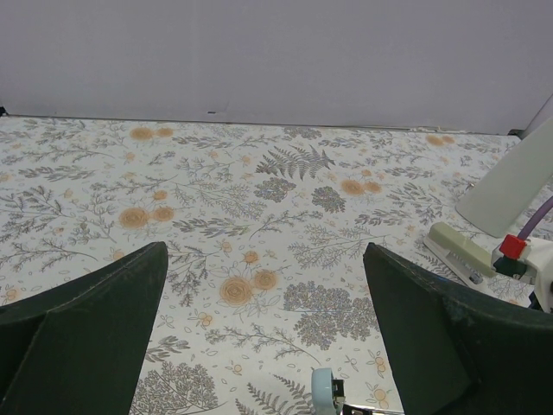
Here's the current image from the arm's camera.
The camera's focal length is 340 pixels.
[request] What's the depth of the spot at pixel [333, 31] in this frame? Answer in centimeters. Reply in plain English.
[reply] The estimated depth of the spot at pixel [333, 31] from the camera is 60.6 cm.
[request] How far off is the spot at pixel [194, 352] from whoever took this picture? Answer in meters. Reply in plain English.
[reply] The camera sees the spot at pixel [194, 352] at a depth of 0.364 m.
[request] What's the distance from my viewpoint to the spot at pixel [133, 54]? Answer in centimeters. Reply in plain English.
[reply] Measured from the camera, the spot at pixel [133, 54] is 57.8 cm away.
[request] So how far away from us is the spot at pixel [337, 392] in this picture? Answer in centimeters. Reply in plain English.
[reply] Measured from the camera, the spot at pixel [337, 392] is 25.7 cm away.
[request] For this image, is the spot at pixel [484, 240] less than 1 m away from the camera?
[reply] yes
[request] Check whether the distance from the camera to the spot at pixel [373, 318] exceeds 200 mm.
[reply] yes
